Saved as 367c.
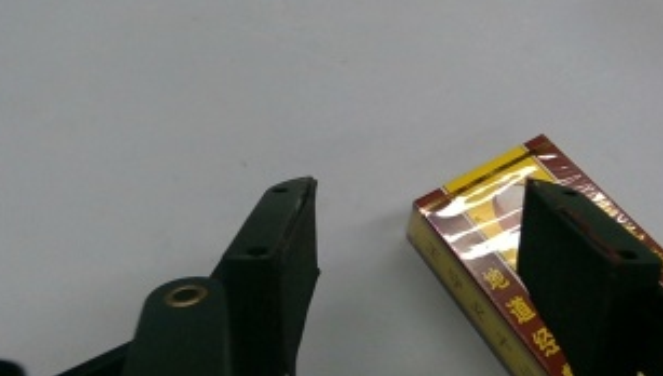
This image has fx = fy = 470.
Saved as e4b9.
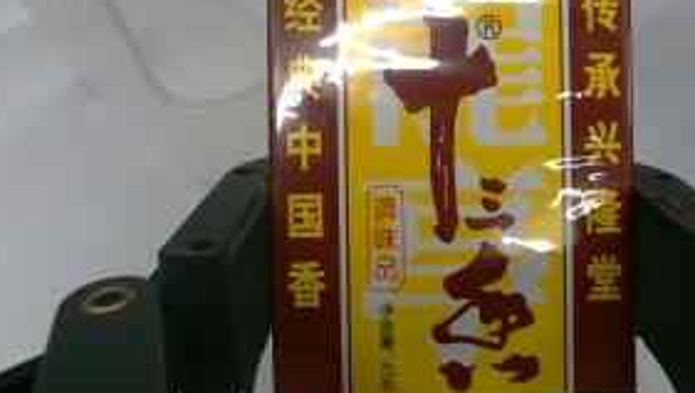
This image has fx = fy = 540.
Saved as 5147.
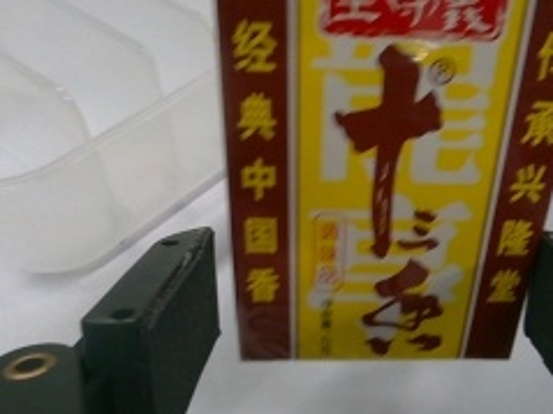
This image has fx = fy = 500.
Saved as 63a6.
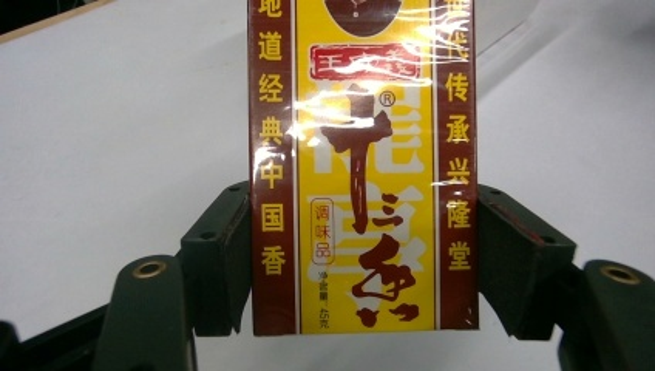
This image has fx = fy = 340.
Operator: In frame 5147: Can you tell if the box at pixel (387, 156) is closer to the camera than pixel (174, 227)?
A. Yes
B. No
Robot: A
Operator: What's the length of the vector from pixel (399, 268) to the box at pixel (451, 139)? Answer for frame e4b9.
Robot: 2.0 cm.
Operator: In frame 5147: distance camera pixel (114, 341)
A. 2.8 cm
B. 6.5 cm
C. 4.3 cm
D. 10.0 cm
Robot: B
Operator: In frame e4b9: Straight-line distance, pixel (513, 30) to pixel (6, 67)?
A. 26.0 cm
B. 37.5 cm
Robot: A
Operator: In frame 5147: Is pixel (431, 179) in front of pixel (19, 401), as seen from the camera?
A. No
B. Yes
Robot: A
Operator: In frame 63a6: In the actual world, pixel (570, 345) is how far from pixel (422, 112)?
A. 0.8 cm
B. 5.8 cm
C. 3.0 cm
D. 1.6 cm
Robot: B
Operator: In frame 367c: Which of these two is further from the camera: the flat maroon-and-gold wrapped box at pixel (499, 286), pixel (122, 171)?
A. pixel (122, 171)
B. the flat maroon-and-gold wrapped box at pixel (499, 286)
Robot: A
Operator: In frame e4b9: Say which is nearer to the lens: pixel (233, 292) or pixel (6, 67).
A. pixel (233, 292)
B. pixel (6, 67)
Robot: A
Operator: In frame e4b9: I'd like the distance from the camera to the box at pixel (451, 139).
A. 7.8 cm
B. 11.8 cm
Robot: A
